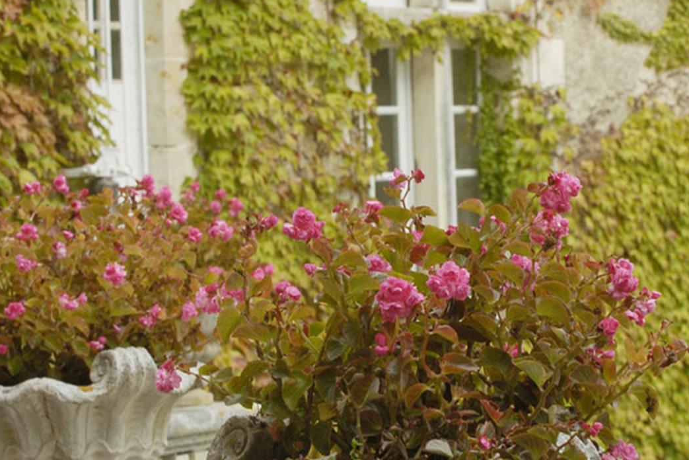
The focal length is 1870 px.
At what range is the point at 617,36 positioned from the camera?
38.3 feet

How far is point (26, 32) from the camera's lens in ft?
25.8

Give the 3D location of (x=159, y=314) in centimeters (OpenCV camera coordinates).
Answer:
(-51, 23, 514)

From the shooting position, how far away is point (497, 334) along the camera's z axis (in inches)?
122

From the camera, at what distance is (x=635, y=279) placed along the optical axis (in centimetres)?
301

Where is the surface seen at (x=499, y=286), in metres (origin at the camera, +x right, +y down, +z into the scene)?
(0.27, 0.10, 3.19)

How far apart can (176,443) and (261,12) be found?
3.74 metres

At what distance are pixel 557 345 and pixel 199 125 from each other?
5909 millimetres

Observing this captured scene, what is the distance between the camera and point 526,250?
318cm

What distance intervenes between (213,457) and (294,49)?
638 centimetres

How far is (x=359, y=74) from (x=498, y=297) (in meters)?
7.13

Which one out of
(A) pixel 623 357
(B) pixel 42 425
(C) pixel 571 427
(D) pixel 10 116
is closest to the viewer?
(C) pixel 571 427

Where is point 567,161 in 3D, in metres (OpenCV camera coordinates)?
(1.36, -0.42, 11.38)

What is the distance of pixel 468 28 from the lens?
421 inches

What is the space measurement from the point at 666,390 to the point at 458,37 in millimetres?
2691

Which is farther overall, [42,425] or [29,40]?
[29,40]

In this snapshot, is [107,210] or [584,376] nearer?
[584,376]

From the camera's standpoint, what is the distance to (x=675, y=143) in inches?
473

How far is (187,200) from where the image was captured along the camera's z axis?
25.5 feet

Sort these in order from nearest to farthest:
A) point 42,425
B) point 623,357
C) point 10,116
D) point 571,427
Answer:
1. point 571,427
2. point 42,425
3. point 10,116
4. point 623,357

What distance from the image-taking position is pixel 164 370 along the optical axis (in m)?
3.32

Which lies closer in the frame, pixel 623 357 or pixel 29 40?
pixel 29 40

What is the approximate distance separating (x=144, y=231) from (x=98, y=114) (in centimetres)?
272
